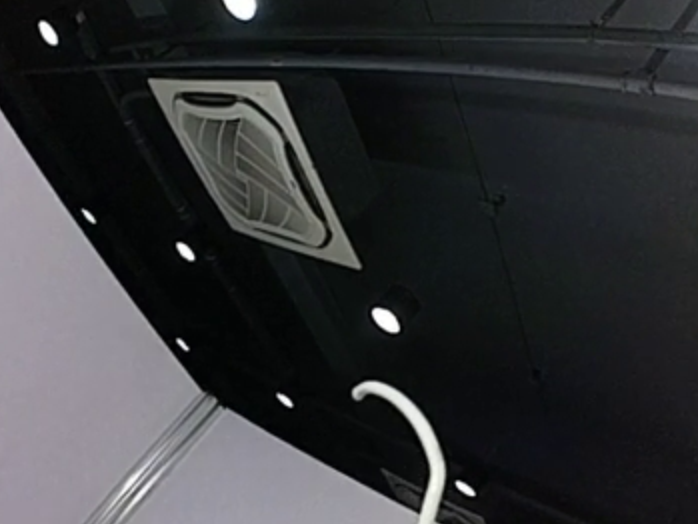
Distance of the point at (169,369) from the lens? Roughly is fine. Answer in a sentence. The point at (169,369) sits 0.90m from the camera.
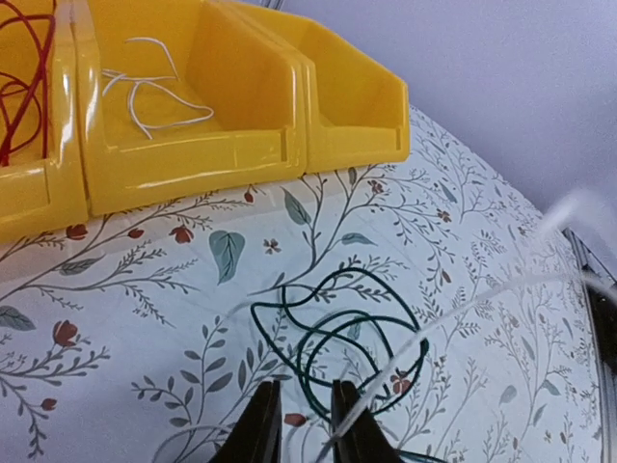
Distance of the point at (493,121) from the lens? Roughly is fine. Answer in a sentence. The point at (493,121) sits 0.49m from the camera.
